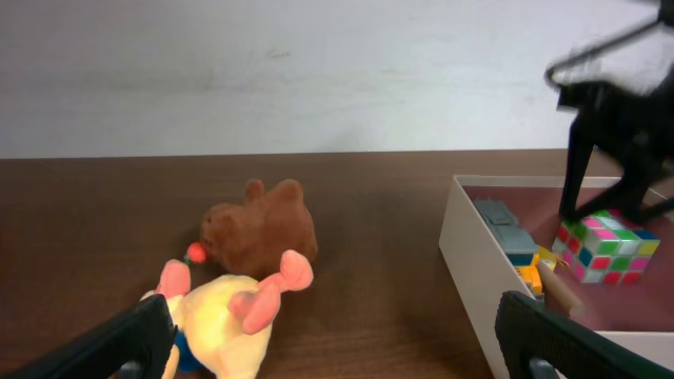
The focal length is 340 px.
In an unaltered print of this photo, which half, right or left, should you tell a friend to check for the multicoloured puzzle cube seen at (605, 246)? Answer: right
If the arms must not cross, with one working from the image's left and the other from its right, which object goes to the right arm, the brown plush seen at (254, 231) or the multicoloured puzzle cube seen at (605, 246)? Answer: the multicoloured puzzle cube
